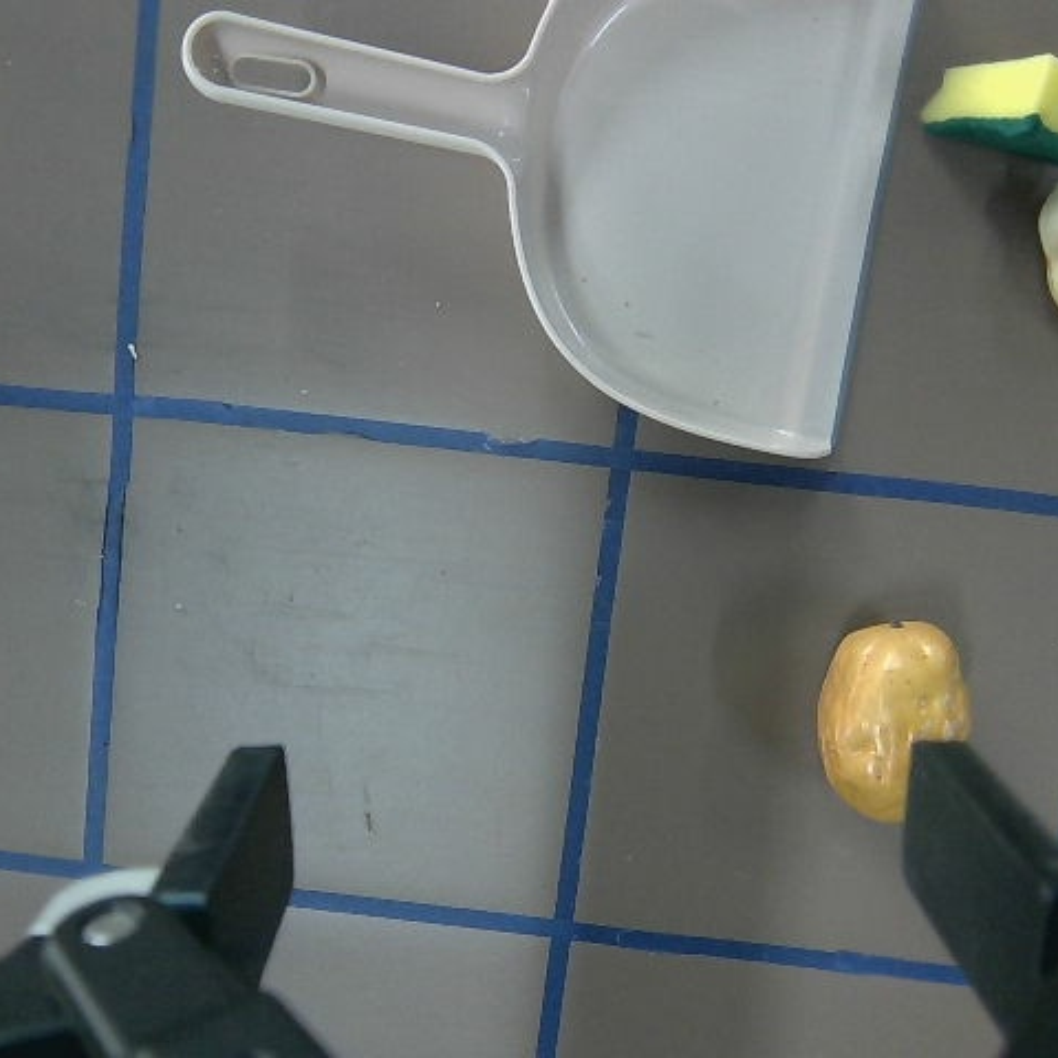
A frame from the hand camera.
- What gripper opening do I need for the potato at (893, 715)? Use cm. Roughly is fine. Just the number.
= 6
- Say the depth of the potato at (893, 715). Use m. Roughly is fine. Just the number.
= 0.44
